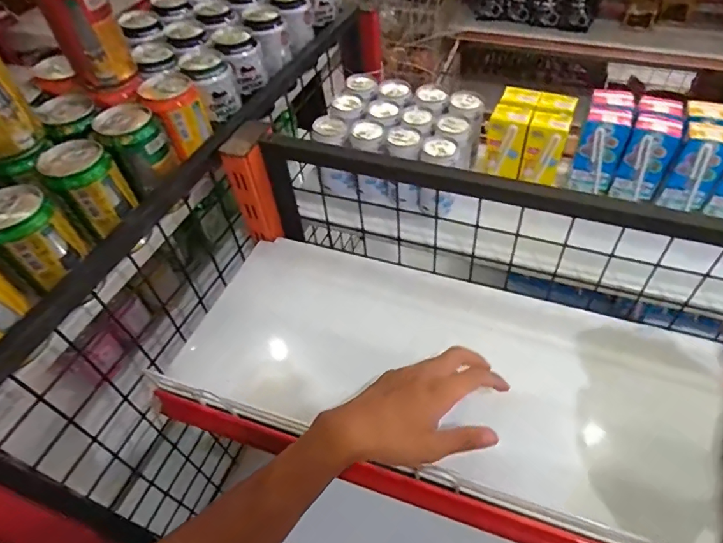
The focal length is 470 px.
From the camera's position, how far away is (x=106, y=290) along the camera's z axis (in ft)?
1.713

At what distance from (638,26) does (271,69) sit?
4.332 feet

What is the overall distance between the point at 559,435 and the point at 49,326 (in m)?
0.490

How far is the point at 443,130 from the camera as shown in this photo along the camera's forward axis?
0.642 metres

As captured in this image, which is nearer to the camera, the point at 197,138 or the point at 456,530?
the point at 197,138

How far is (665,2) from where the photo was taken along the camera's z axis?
147.3 cm

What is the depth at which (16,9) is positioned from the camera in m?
1.673

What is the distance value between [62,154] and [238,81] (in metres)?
0.246

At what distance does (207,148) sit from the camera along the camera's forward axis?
0.585m

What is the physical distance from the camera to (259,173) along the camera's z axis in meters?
0.596

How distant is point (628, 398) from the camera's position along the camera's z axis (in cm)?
46.8

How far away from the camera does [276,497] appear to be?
0.375 m

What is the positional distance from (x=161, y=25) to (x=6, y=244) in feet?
1.425

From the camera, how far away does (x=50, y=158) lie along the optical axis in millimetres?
483

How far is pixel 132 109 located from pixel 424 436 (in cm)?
45.9

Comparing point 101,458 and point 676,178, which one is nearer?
point 676,178

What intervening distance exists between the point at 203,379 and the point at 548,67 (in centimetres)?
194.5

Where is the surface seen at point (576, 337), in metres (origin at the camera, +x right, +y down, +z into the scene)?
(0.249, 0.076, 0.527)

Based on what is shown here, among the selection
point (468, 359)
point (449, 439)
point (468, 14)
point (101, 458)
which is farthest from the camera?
point (468, 14)

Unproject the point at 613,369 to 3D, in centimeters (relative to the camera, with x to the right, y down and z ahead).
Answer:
(27.5, 10.7, 49.3)

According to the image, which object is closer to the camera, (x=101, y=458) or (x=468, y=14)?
(x=101, y=458)

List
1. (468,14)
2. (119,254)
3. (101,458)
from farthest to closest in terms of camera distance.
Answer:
(468,14)
(101,458)
(119,254)

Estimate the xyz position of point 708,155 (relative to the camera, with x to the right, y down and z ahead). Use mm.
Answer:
(413, -138, 535)
